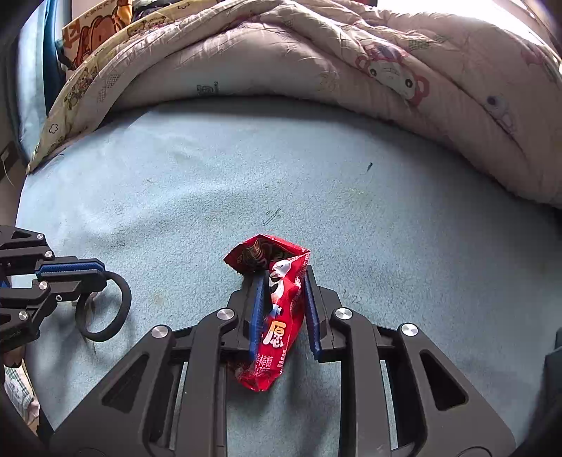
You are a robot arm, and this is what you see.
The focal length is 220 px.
> From where this photo was taken, how far away is the red wrapper at x=278, y=313? Tell me briefly.
Around 8.9cm.
> Out of the blue sheet at x=211, y=183 and the bunched quilt at x=316, y=56, which is closer in? Tell me briefly.
The blue sheet sits closer.
> Can you tell how far the point at x=401, y=89 is from the camera? Tell me briefly.
Close to 21.3cm.
> How far off is the point at x=417, y=189 from whoever took this picture? Tell me briefly.
Somewhere near 18.4cm.
> what depth is the point at x=213, y=79 at
Tell me briefly.
The depth is 28.3cm.
> I'd like to know which is nearer the camera: the point at x=270, y=297 or the point at x=356, y=191. Tell me briefly.
The closer one is the point at x=270, y=297.
> Which sits further from the lens, the point at x=136, y=88 or the point at x=413, y=328? Tell me briefly.
The point at x=136, y=88 is further away.
